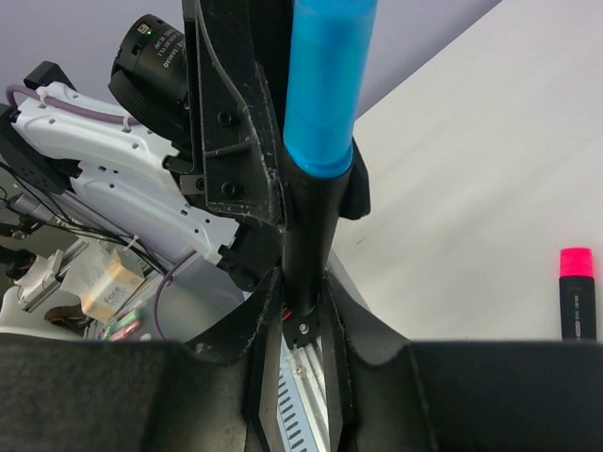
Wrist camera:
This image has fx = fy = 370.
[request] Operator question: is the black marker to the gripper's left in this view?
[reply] no
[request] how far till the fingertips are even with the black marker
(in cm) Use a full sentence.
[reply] To be level with the black marker, the gripper must still advance 11.6 cm.
